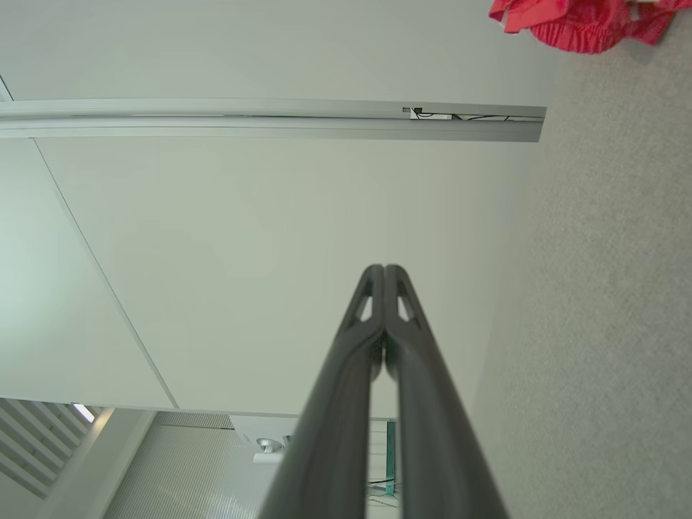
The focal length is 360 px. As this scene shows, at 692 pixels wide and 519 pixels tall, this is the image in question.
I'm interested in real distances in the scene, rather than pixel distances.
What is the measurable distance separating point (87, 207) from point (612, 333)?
100.4cm

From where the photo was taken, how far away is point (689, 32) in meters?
0.145

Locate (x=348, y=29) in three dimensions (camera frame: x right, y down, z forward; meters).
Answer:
(0.004, -0.371, 0.558)

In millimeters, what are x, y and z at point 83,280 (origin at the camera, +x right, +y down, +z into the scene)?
(-693, 56, 999)

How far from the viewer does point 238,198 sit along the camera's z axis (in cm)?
77.7

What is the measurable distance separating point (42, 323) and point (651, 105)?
1462mm

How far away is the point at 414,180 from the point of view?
694 millimetres

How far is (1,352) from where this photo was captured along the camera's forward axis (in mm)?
1250

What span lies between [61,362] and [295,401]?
779 mm

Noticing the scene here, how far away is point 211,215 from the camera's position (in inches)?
32.09

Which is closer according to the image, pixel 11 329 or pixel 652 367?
pixel 652 367

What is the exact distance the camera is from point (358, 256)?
0.823 meters

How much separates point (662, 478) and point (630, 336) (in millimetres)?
75

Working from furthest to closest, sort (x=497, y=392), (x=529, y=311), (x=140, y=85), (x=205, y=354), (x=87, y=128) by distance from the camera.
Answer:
(x=205, y=354)
(x=87, y=128)
(x=140, y=85)
(x=497, y=392)
(x=529, y=311)

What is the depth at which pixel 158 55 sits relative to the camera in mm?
630

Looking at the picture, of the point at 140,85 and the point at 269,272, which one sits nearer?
the point at 140,85

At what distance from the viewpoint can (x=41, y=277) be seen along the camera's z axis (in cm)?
101.5
